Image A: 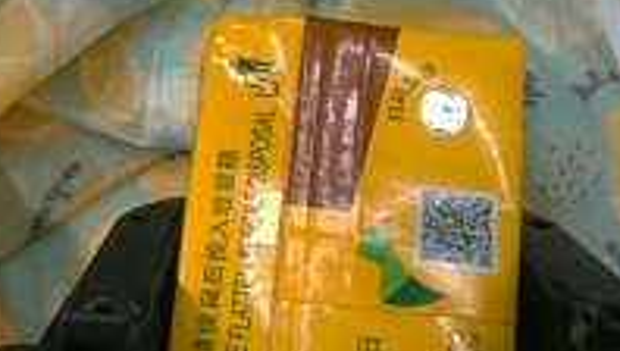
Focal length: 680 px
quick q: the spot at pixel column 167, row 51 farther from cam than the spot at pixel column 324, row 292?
Yes.
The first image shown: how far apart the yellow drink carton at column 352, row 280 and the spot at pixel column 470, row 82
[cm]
2.4
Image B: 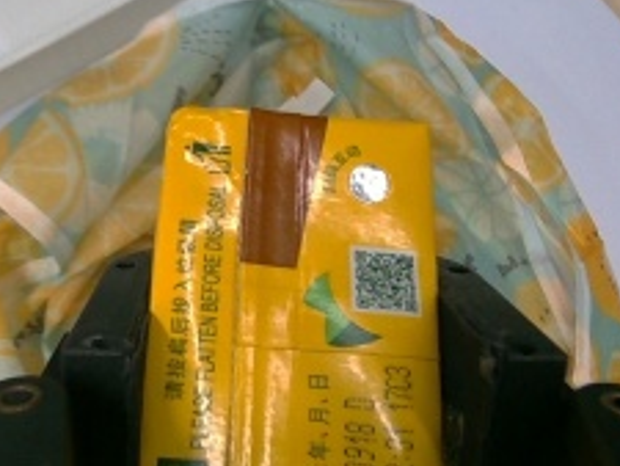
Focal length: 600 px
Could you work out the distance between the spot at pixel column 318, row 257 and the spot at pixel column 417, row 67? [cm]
16.0
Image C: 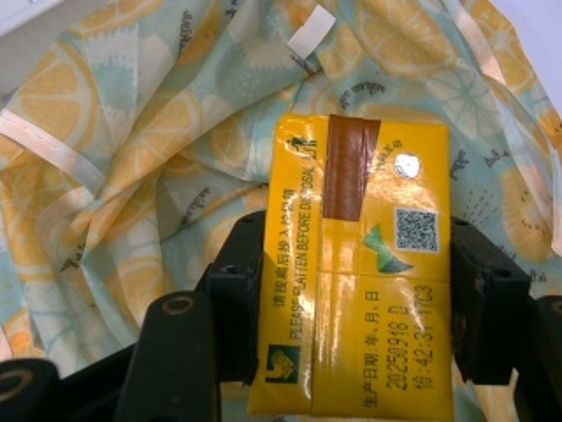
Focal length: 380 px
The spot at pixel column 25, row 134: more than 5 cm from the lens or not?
Yes.
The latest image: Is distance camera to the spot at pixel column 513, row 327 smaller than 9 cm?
Yes.
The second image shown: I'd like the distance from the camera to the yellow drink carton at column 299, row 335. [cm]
8.2
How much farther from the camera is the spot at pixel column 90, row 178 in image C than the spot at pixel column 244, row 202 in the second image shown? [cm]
4.8
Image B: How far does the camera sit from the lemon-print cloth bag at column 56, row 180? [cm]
17.4
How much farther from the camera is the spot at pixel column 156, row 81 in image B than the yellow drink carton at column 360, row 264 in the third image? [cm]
11.2
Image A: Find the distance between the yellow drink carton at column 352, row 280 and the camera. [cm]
6.6
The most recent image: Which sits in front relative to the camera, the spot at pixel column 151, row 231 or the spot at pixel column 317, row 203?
spot at pixel column 317, row 203
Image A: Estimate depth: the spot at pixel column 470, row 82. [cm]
7.3
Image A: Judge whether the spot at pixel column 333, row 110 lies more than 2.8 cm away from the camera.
Yes.
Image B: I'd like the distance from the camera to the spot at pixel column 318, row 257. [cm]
8.6
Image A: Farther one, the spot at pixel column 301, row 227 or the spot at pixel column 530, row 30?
spot at pixel column 530, row 30
